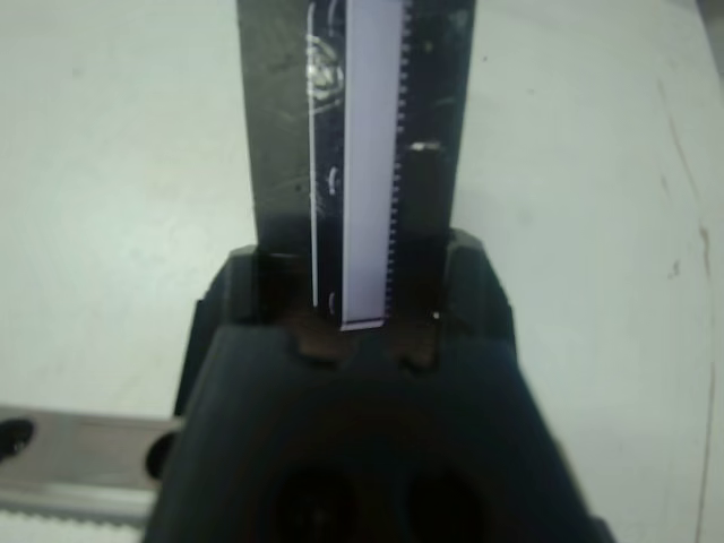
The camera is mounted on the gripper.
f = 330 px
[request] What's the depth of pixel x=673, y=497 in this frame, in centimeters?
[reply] 12.9 centimeters
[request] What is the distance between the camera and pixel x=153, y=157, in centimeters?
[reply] 14.3 centimeters
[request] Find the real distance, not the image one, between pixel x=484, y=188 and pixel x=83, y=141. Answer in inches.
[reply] 7.1 inches
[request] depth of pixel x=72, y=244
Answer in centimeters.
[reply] 13.0 centimeters
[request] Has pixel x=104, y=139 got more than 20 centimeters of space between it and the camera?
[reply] no
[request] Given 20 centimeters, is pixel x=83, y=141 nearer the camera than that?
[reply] yes
